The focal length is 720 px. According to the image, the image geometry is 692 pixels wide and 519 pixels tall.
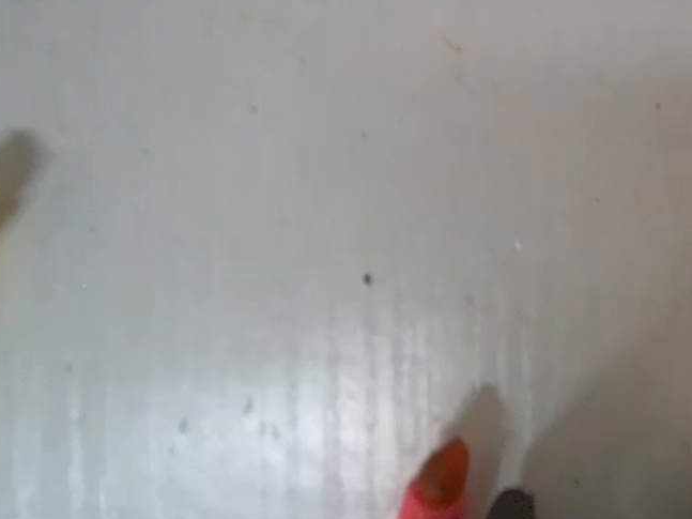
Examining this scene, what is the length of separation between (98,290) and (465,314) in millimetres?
48

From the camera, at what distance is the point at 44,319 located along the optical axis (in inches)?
4.62

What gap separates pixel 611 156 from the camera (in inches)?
3.38

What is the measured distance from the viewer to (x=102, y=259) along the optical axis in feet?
0.369

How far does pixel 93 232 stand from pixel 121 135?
0.013 meters

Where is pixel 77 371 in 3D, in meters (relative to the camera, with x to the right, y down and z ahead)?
(-0.032, 0.012, 0.118)

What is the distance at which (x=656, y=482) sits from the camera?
0.095 m

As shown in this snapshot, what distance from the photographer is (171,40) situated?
0.102 m

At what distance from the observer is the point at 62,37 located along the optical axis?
10.7 cm

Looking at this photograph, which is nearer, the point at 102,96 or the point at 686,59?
the point at 686,59

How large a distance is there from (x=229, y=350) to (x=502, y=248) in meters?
0.038

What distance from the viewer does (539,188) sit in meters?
0.090

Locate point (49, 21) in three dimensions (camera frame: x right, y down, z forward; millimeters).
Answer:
(-35, -29, 107)

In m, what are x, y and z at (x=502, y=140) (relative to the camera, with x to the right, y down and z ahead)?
(0.019, -0.014, 0.090)

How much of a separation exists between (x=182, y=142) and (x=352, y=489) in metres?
0.048

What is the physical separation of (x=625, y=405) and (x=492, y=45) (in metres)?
0.048

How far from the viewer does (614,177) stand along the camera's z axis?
0.283ft

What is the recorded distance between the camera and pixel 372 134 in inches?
3.77

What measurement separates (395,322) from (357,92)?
0.029 m
